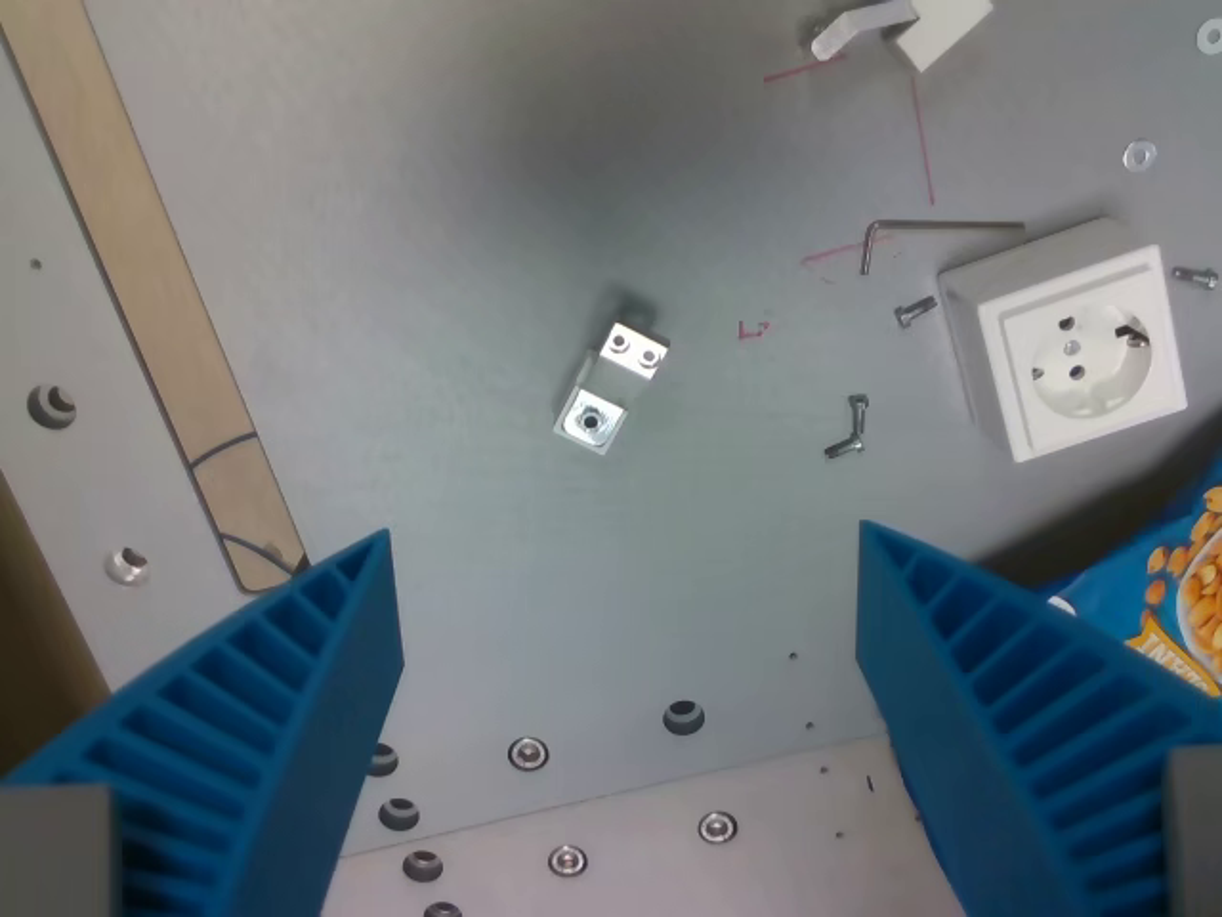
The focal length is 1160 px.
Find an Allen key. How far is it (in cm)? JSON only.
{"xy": [940, 224], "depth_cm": 38.0}
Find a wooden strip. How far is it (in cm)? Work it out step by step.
Pixel: (155, 287)
Endpoints: (116, 302), (190, 271)
Span in pixels = √((190 − 116)² + (302 − 271)²) = 80 px
Actual span ≈ 2.7 cm
Distance from the camera = focal length × actual span / span in pixels = 1160 × 2.7 / 80 = 39.1 cm
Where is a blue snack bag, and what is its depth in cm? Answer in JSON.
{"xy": [1165, 591], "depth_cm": 38.7}
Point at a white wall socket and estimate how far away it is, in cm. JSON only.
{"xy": [1070, 341], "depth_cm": 36.7}
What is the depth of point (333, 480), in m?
0.41
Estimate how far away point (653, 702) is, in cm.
45.1
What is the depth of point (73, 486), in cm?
40.8
